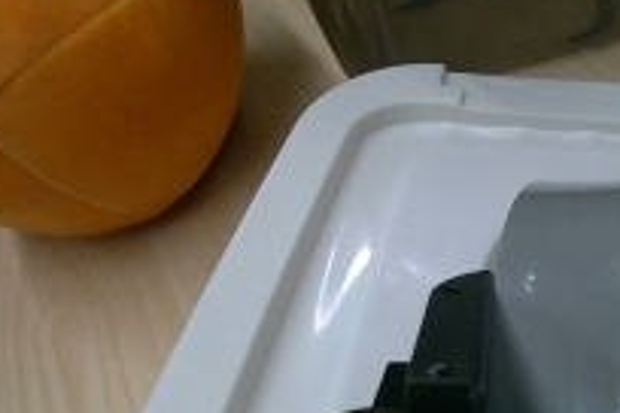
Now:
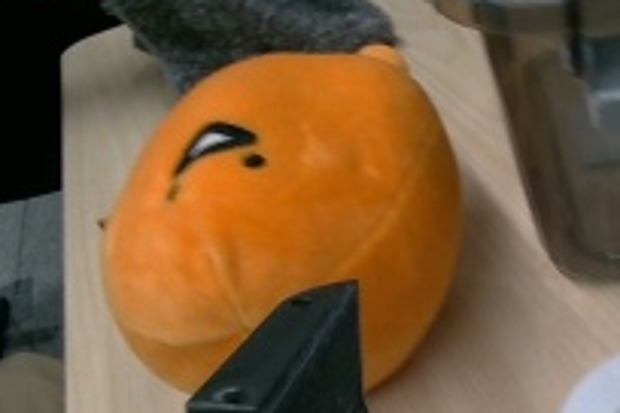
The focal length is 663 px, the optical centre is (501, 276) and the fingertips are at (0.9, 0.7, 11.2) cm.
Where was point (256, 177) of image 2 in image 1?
out of view
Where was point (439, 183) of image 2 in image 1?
out of view
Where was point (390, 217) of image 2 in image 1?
out of view
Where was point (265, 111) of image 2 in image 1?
out of view
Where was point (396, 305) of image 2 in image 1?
[151, 87]
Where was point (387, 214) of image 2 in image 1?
out of view
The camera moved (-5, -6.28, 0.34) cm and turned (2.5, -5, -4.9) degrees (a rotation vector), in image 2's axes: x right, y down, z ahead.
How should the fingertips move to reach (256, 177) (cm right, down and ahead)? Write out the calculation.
Match in image 1: out of view, so can't triangulate
Depth ≈ 18.3 cm
Right of the camera = (x − centre x) × depth / focal length = (256 − 501) × 18.3 / 663 = -6.8 cm
Down from the camera = (y − centre y) × depth / focal length = (177 − 276) × 18.3 / 663 = -2.7 cm
Offset = (right, down, depth) − fingertips = (-6.8, -2.7, 18.3) − (0.9, 0.7, 11.2) = (-7.7, -3.4, 7.1) cm
Between the fingers? no
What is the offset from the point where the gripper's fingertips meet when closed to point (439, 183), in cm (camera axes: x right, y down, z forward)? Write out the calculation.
Match in image 1: out of view, so can't triangulate
Depth ≈ 21.9 cm
Right of the camera = (x − centre x) × depth / focal length = (439 − 501) × 21.9 / 663 = -2.0 cm
Down from the camera = (y − centre y) × depth / focal length = (183 − 276) × 21.9 / 663 = -3.1 cm
Offset = (right, down, depth) − fingertips = (-2.0, -3.1, 21.9) − (0.9, 0.7, 11.2) = (-2.9, -3.8, 10.7) cm
Between the fingers? no
